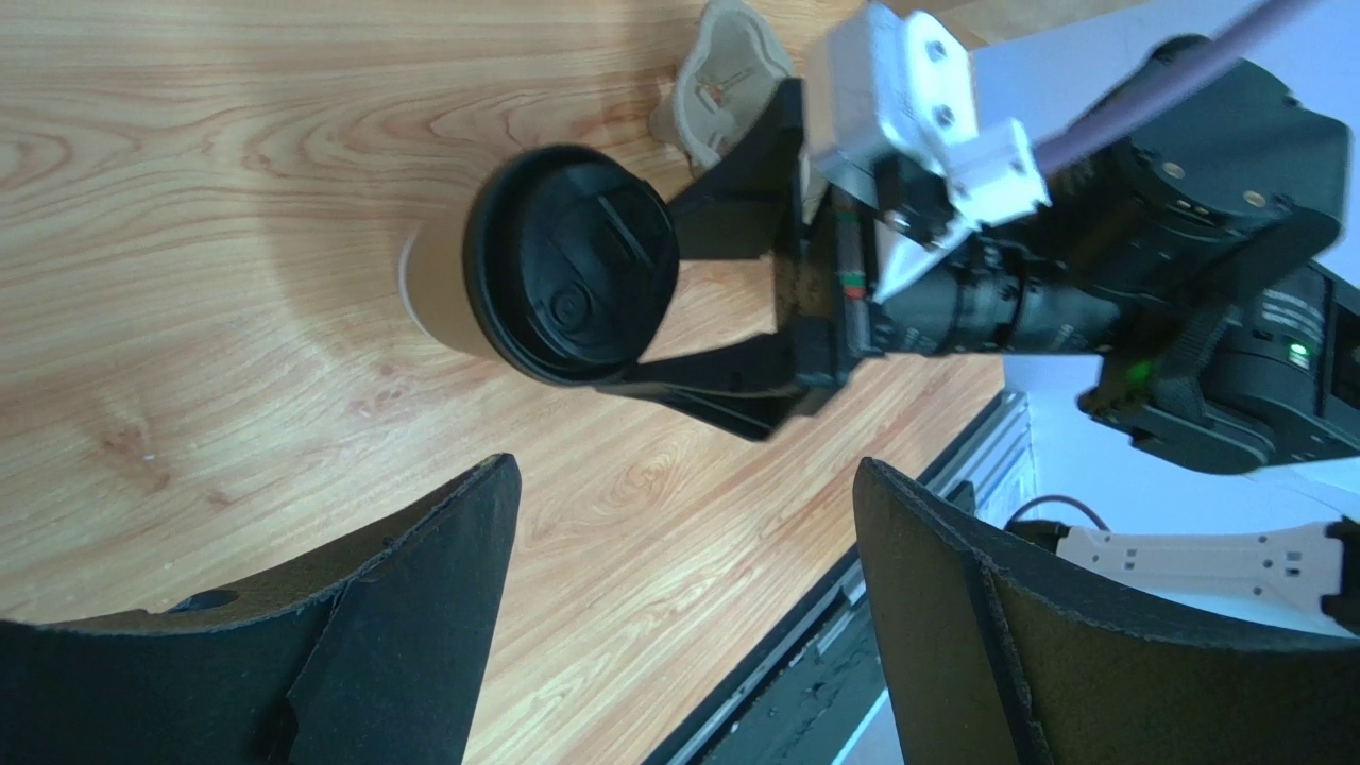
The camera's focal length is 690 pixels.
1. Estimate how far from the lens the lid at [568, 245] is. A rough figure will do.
9 in
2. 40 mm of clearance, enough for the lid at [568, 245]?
nope
